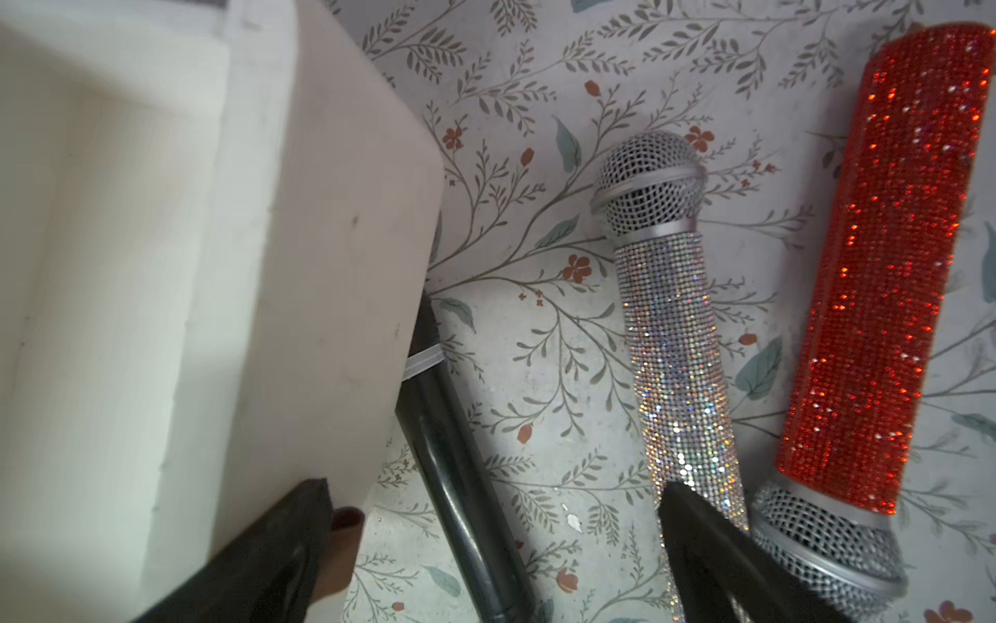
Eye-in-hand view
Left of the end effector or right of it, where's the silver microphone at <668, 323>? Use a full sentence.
To center on the silver microphone at <668, 323>, the arm must translate right.
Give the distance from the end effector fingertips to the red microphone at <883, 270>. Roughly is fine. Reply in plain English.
Straight-line range from the fingertips to the red microphone at <883, 270>: 7 in.
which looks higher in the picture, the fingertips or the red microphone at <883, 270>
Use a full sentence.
In the picture, the red microphone at <883, 270> appears higher than the fingertips.
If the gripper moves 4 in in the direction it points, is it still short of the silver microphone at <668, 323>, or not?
No.
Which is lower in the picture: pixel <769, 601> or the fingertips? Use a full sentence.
In the picture, pixel <769, 601> appears lower than the fingertips.
